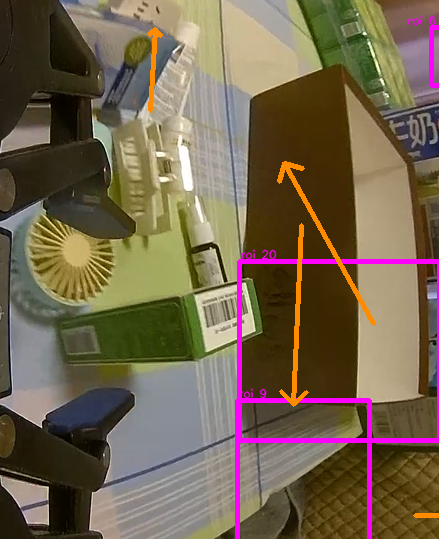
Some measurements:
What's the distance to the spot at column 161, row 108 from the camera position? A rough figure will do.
Approximately 35cm.
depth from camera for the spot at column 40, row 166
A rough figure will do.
Approximately 7cm.
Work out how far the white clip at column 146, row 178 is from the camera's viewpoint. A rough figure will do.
Approximately 29cm.
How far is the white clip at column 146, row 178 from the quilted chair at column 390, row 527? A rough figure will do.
Approximately 77cm.
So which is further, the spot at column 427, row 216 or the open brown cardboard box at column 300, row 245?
The spot at column 427, row 216.
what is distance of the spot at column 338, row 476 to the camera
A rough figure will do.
Approximately 73cm.
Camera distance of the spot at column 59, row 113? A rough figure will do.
Approximately 9cm.
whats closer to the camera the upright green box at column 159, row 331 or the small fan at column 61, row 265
The upright green box.
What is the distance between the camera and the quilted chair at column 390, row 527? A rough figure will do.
Approximately 65cm.
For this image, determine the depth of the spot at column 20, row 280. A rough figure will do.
Approximately 23cm.
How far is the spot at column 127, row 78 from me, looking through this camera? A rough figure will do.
Approximately 27cm.
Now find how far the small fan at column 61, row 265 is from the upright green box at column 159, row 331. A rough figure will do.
Approximately 8cm.
